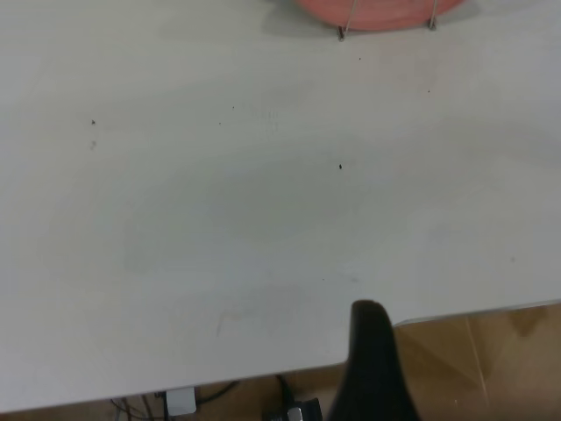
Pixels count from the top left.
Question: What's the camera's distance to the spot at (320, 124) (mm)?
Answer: about 468mm

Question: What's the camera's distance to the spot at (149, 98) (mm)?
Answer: about 478mm

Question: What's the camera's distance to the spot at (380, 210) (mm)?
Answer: about 441mm

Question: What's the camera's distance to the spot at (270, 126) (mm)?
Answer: about 468mm

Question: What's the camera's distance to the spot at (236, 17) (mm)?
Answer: about 505mm

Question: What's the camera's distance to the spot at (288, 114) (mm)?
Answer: about 471mm

